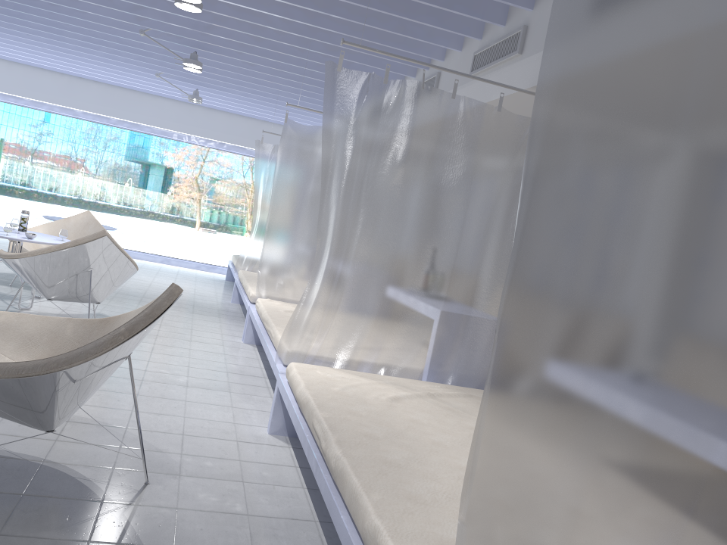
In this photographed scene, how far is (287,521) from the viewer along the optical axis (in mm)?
2419

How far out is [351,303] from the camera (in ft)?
11.3

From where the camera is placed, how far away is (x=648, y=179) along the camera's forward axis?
49.5 inches

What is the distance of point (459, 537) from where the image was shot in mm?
1204

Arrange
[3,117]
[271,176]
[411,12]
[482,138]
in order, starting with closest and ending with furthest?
[482,138] < [411,12] < [271,176] < [3,117]

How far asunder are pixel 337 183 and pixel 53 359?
66.4 inches

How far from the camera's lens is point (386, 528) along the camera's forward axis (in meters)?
1.59

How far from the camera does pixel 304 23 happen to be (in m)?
4.78

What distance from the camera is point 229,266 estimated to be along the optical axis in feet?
30.3

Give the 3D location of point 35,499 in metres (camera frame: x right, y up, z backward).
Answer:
(-1.08, -0.75, -2.21)

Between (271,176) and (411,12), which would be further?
(271,176)

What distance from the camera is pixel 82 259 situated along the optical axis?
4.41 metres

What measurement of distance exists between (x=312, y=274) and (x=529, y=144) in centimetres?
235

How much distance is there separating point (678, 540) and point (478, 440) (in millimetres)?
515

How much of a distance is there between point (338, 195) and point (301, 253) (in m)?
2.27

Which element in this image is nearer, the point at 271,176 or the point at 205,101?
the point at 271,176

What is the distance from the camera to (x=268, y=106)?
887 cm

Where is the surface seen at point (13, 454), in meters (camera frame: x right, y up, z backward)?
(-1.32, -0.68, -2.51)

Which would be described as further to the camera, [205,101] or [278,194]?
[205,101]

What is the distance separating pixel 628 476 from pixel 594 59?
30.5 inches

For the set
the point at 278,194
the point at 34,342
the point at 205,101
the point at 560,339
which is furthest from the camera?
the point at 205,101

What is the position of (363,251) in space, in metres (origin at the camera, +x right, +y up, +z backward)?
(0.00, 0.11, -3.42)

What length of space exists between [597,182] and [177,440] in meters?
2.37
